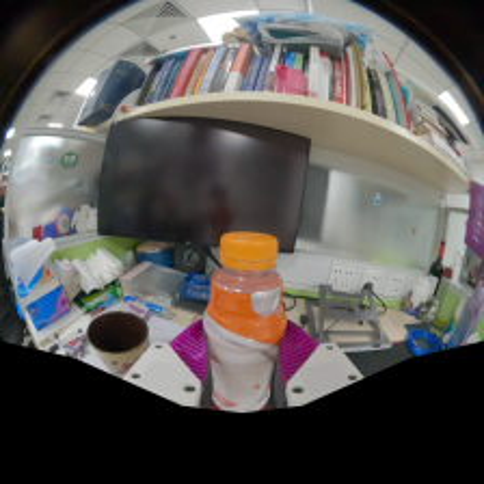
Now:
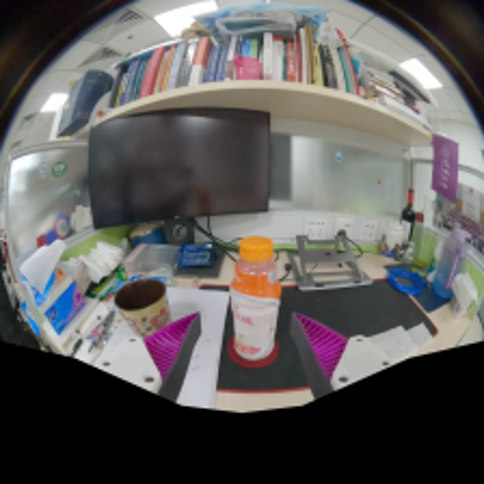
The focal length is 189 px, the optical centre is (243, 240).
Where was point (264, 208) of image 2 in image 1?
[290, 248]
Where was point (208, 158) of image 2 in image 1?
[235, 181]
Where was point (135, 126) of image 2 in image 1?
[159, 130]
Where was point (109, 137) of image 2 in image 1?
[129, 136]
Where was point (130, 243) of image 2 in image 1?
[136, 257]
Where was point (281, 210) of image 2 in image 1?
[308, 253]
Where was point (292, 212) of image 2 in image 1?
[320, 257]
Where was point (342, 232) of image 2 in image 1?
[369, 285]
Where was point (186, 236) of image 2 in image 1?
[197, 264]
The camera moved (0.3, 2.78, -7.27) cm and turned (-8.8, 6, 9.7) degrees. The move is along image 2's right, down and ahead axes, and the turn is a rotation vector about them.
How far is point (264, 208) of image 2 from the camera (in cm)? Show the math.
Match in image 1: (290, 248)
Lens distortion: small
With the camera's turn undone = (290, 248) rotated by (8.8, -6, -9.7) degrees = (268, 213)
Parallax in y = 213 - 208 = 5 px, too small to triangulate
Depth ≈ 57.6 cm
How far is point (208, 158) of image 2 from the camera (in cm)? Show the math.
Match in image 1: (235, 181)
Lens distortion: too large to triangulate
Depth ≈ 47.8 cm
